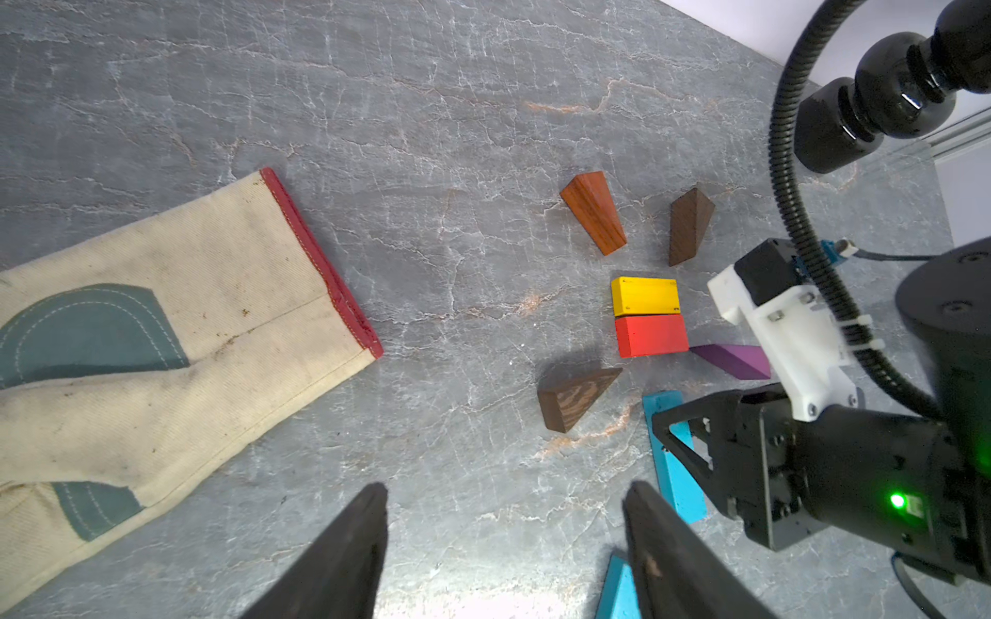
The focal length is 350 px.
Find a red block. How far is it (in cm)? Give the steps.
Pixel: (648, 334)
Endpoints: (649, 315), (654, 354)
Apparent size = sqrt((654 - 649)^2 + (354 - 315)^2) = 39 px
Actual size: about 3.0 cm
Depth = focal length * actual size / apparent size = 350 * 3.0 / 39 = 26.9 cm
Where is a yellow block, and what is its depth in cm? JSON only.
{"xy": [641, 295], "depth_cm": 28.9}
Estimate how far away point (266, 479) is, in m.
0.20
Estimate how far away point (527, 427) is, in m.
0.25
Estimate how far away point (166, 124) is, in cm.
21.4
